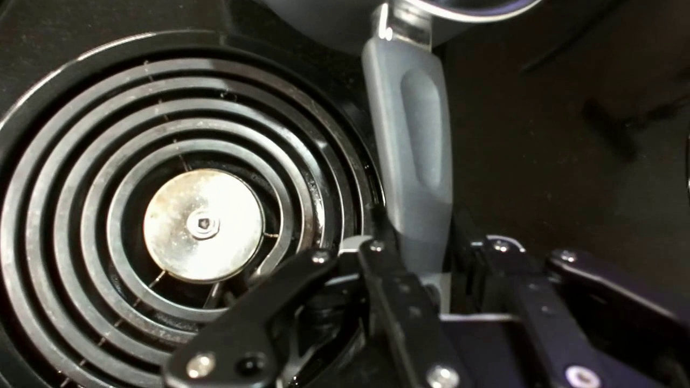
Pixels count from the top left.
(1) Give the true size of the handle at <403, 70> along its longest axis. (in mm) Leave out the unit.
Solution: 94
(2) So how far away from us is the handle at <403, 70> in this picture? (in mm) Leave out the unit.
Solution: 158
